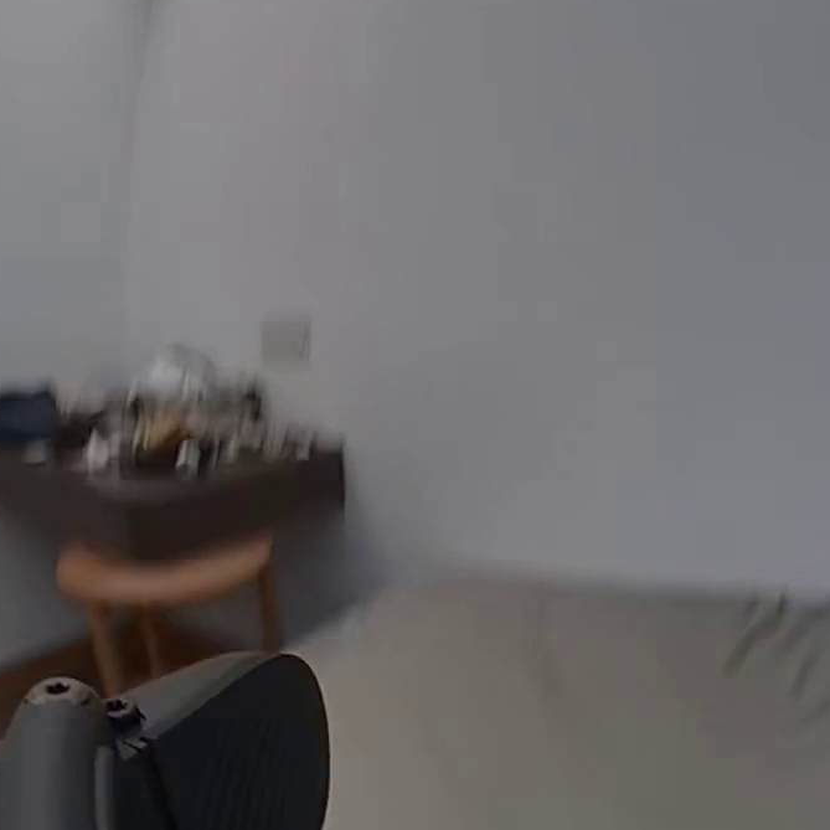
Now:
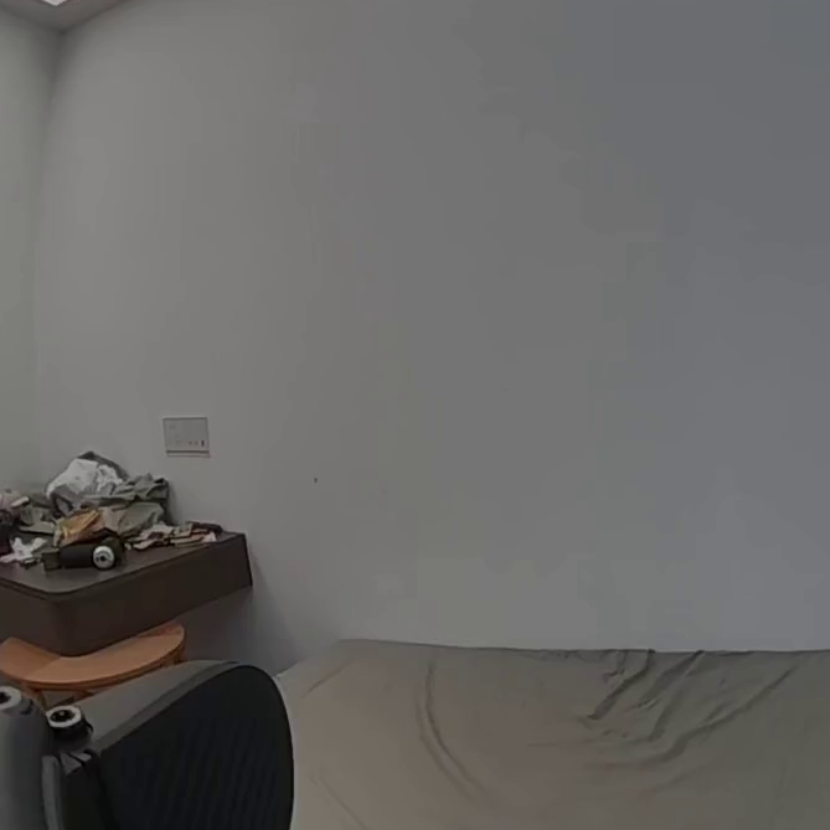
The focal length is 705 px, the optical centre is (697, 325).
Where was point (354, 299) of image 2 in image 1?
[483, 195]
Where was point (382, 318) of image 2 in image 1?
[514, 216]
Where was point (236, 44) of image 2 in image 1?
out of view
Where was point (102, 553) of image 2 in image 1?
[184, 462]
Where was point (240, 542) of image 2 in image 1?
[336, 457]
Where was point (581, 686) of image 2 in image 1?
[709, 626]
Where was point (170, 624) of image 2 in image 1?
[254, 536]
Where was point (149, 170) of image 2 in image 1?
[258, 59]
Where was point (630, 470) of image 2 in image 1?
[780, 395]
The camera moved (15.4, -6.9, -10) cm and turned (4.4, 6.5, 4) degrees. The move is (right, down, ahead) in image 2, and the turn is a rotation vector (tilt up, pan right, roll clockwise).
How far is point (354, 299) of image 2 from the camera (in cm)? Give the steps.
Match in image 1: (483, 195)
Lens distortion: too large to triangulate
Estimated depth ≈ 147.7 cm
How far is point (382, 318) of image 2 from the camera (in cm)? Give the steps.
Match in image 1: (514, 216)
Lens distortion: too large to triangulate
Estimated depth ≈ 146.8 cm
